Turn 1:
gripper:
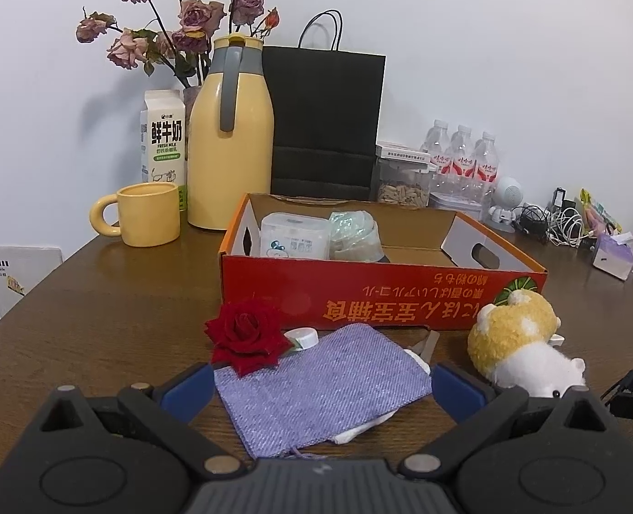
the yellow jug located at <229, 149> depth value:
18.6 inches
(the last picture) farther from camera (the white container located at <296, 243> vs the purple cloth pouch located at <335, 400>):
the white container
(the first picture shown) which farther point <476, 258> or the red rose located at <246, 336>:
point <476, 258>
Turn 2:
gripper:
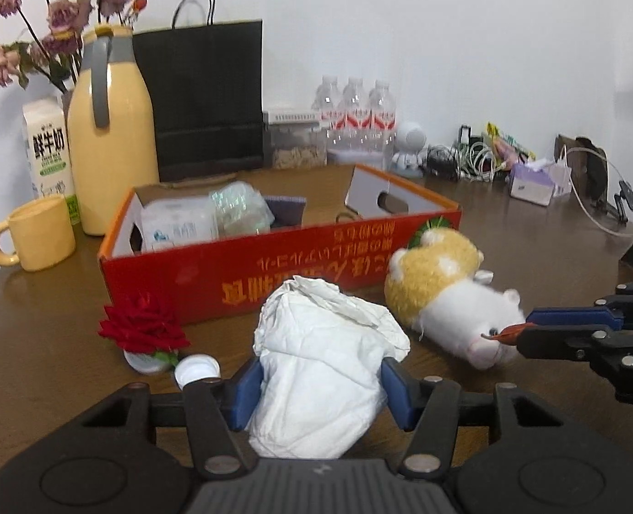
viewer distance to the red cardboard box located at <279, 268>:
10.5 inches
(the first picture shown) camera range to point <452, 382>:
4.5 inches
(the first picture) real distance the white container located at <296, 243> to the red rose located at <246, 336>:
4.4 inches
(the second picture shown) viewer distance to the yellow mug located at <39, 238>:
13.0 inches
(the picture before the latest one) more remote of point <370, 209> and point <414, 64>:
point <414, 64>
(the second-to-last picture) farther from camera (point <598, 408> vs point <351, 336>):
point <351, 336>
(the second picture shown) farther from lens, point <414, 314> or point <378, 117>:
point <378, 117>
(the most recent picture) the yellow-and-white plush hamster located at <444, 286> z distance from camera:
8.9 inches
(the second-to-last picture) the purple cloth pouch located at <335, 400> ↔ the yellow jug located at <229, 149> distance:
15.4 inches
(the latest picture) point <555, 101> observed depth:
35.5 inches
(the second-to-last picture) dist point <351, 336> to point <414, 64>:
25.9 inches
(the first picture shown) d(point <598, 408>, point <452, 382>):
2.3 inches
